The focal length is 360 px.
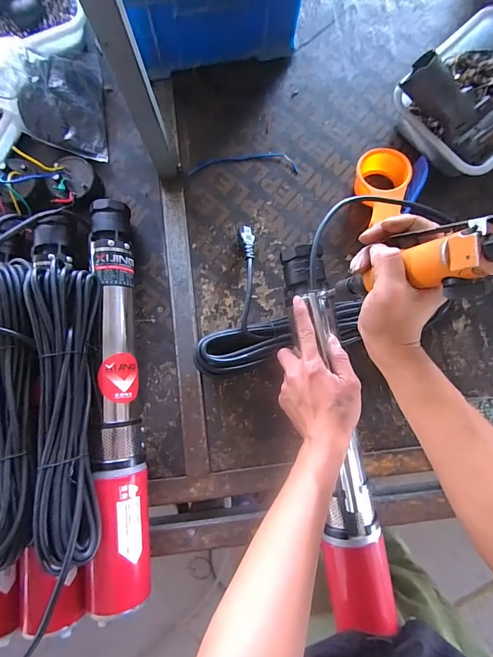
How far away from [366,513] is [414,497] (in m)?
0.113

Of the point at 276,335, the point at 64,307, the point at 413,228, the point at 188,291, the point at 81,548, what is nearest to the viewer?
the point at 413,228

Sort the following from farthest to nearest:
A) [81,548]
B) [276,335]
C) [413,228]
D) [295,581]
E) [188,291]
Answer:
[188,291] → [276,335] → [81,548] → [413,228] → [295,581]

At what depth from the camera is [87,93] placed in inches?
22.79

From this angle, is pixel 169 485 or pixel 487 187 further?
pixel 487 187

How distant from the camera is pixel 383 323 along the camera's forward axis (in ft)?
1.024

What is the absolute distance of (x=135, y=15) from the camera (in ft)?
1.614

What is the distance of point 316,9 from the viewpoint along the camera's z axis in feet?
2.078

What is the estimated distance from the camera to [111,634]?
1283 millimetres

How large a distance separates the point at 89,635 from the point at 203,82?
67.09 inches

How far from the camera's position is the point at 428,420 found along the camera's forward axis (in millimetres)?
321

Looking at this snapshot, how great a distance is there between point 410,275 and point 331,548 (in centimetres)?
35.7

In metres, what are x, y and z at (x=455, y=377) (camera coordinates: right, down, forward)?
(0.316, 0.074, 0.544)

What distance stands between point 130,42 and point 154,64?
294 mm

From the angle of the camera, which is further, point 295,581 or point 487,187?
point 487,187

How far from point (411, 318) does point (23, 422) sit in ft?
1.423

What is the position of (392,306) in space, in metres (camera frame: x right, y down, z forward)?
(0.121, -0.018, 0.299)

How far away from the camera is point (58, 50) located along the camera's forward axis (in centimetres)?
57.5

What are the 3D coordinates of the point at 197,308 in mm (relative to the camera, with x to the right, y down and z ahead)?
(-74, -30, 545)

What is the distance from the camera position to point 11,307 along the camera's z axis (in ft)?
1.435

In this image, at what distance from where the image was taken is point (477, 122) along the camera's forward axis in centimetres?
53.3

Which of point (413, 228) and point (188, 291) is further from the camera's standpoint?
point (188, 291)

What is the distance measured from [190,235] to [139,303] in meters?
0.132
